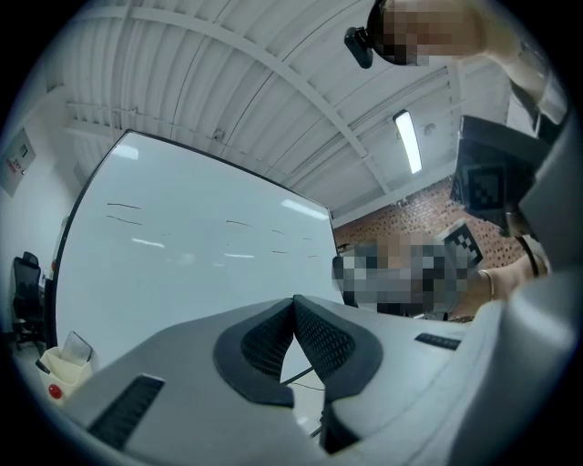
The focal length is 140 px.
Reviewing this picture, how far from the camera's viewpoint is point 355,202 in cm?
272.1

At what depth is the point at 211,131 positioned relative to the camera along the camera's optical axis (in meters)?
1.232

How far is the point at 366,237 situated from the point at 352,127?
1937mm

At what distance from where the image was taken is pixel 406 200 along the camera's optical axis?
6.788 ft

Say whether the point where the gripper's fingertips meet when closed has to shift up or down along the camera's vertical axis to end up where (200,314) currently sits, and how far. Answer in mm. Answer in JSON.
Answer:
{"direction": "down", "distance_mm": 170}

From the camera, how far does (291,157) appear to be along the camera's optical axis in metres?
1.716

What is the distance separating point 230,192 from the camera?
497 millimetres

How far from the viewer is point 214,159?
0.493m

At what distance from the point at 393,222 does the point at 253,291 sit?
8.839 ft

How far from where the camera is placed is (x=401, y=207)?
6.978 feet

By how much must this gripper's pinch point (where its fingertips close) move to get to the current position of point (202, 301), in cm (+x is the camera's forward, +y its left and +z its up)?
(20.6, 25.3, -13.9)

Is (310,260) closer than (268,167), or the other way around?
(310,260)

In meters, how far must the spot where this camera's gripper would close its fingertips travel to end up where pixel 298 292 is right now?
0.474

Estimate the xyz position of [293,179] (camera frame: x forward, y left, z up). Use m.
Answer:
(2.105, -0.028, 0.834)

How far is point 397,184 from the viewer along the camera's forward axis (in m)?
2.196

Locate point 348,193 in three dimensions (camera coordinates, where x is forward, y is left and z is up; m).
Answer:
(2.484, -1.085, 0.746)

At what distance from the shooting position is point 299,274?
579 millimetres

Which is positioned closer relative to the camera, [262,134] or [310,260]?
[310,260]

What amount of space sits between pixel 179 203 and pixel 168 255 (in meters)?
0.167

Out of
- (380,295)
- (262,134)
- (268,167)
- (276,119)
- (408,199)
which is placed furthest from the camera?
(408,199)

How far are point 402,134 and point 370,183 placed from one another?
1228 millimetres

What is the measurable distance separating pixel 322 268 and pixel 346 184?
2.037 meters

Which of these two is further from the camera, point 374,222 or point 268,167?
point 374,222

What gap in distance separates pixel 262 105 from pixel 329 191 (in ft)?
5.705

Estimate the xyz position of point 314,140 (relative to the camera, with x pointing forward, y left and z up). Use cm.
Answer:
(151.6, -28.3, 114.1)

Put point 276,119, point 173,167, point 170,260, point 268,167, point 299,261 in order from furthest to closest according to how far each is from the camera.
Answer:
point 268,167, point 276,119, point 299,261, point 173,167, point 170,260

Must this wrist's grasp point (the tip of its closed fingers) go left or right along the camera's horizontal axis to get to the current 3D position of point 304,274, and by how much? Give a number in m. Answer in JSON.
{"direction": "right", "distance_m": 0.049}
